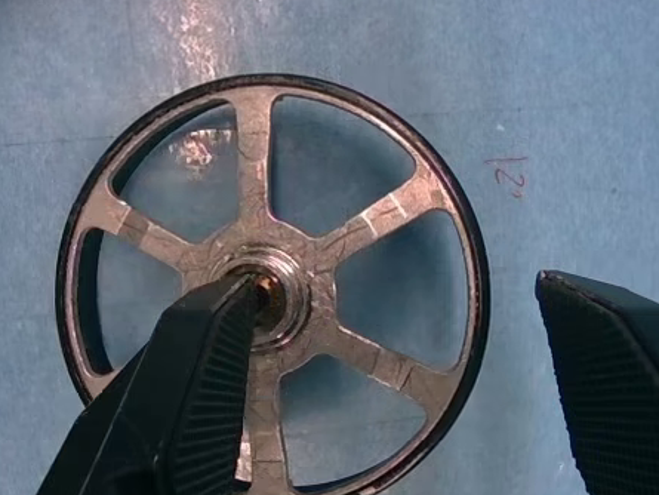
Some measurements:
> Compute the depth of the spot at pixel column 240, row 387 in camera coordinates. (Unit: mm)
roughly 89 mm
> Okay, the spot at pixel column 535, row 120 versus the spot at pixel column 578, row 331: which one's closer to the camera?
the spot at pixel column 578, row 331
> How far from the camera would you say the spot at pixel column 136, row 178 is (mm)?
roughly 133 mm
> Is it more than 270 mm from the camera to the spot at pixel column 134, row 150?
no
> Where along the depth axis is the spot at pixel column 165, row 168, counting from the camera (mm)?
roughly 133 mm
> What distance is the spot at pixel column 101, row 34 from the camera at (mm)?
roughly 129 mm
